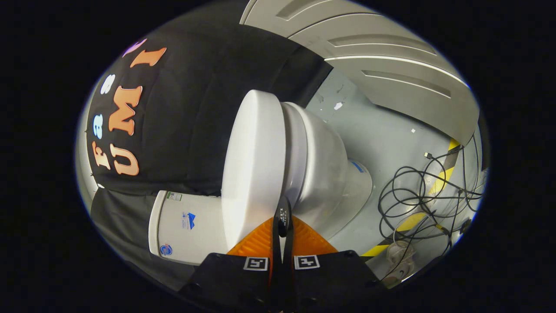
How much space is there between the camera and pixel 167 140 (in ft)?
2.470

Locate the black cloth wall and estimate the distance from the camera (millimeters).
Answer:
(195, 108), 708 millimeters

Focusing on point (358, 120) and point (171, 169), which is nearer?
point (358, 120)

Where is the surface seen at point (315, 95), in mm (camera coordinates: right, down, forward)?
(203, -469, 773)

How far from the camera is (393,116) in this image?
0.397m

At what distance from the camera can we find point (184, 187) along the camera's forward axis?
1060mm

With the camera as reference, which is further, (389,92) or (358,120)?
(358,120)

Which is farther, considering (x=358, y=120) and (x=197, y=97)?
(x=197, y=97)

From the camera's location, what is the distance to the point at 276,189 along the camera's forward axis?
0.142 metres

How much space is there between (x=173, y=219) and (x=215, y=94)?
788 millimetres

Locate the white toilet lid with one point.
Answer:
[254,160]

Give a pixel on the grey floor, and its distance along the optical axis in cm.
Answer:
[382, 134], 44.5 cm

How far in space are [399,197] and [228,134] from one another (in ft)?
3.448

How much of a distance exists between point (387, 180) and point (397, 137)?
0.186m

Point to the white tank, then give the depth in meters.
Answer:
(186, 225), 0.381 meters

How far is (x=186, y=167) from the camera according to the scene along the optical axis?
98.9cm

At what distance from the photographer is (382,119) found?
1.443 feet

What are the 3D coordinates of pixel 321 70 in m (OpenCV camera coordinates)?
(0.272, -0.732, 0.767)

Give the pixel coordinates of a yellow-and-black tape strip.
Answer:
[434, 187]

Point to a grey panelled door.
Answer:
(391, 65)

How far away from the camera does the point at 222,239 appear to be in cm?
39.7

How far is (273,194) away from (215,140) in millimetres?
950

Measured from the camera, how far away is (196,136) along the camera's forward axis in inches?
33.30
